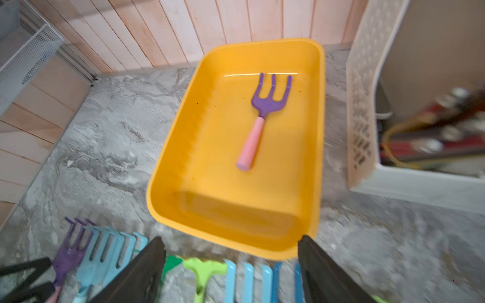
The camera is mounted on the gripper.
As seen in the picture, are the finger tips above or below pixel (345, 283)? Above.
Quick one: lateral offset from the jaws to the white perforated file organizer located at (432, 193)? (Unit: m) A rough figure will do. Right by 0.23 m.
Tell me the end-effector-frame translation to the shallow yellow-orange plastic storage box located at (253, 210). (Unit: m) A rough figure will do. Right by 0.03 m, down by 0.12 m, forward by 0.15 m.
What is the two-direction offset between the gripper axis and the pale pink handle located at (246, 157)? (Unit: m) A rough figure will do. Right by 0.02 m, down by 0.06 m.
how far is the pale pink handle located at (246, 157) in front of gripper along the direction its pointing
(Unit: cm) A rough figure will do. ~20 cm.
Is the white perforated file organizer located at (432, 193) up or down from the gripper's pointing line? Down.
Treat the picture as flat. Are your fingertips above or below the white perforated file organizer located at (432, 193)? Below.
